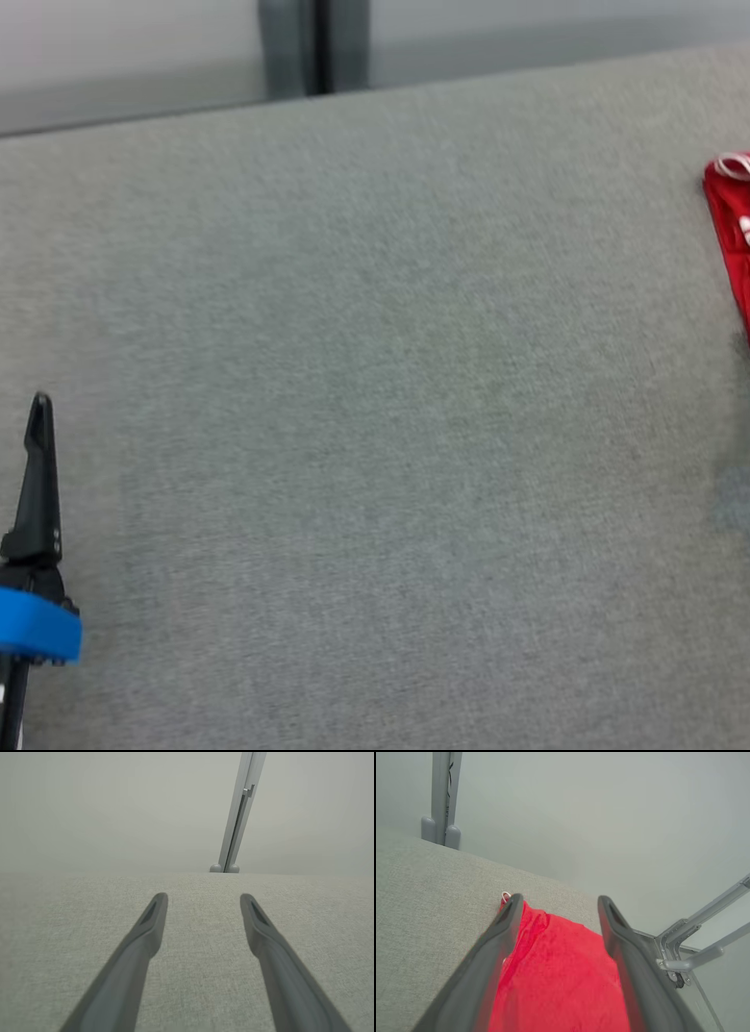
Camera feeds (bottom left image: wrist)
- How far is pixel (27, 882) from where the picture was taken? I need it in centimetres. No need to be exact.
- Around 29 cm.
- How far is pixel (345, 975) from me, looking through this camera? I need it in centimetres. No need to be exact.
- Roughly 18 cm from the viewpoint.
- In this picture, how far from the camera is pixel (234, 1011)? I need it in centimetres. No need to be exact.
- Depth: 15 cm.
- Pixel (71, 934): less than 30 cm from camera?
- Yep.
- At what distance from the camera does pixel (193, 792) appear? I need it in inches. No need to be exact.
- It's 20 in away.
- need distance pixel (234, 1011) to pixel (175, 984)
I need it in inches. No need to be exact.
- roughly 2 in
